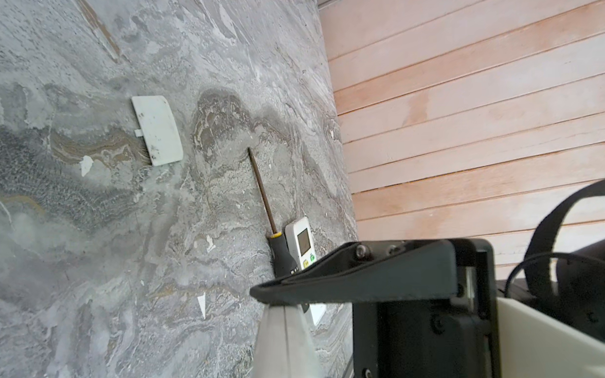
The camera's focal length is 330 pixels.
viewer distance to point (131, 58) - 24 cm
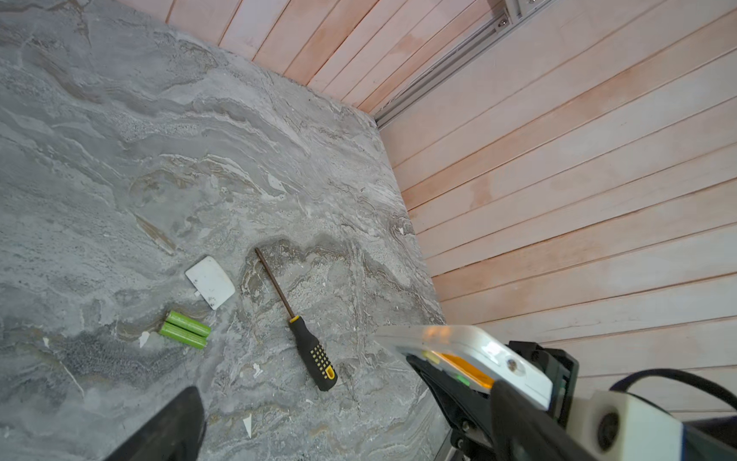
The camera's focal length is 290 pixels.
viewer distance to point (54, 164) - 23 cm
